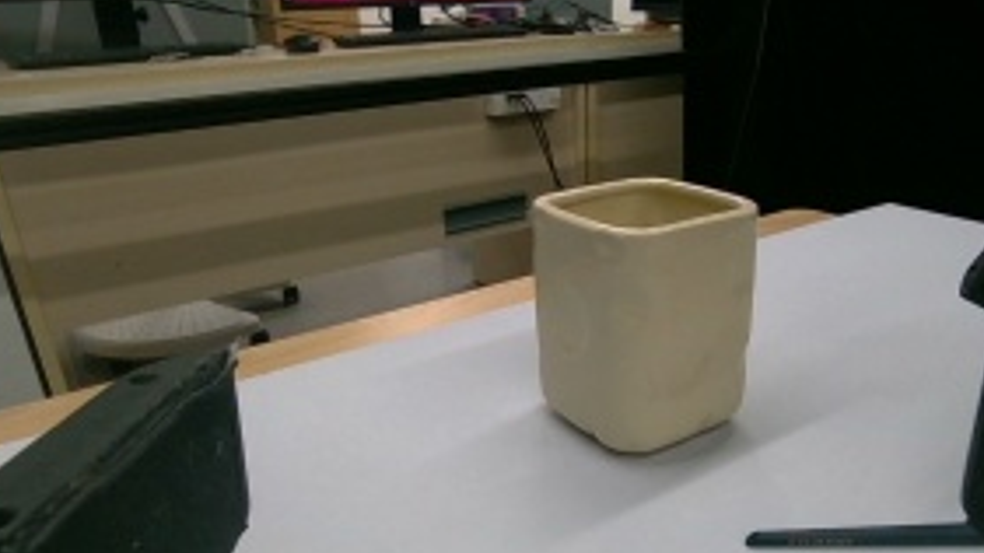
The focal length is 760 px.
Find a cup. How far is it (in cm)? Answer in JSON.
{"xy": [642, 243], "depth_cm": 29.8}
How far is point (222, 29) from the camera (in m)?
1.881
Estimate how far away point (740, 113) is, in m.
1.510
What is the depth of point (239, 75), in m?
1.304
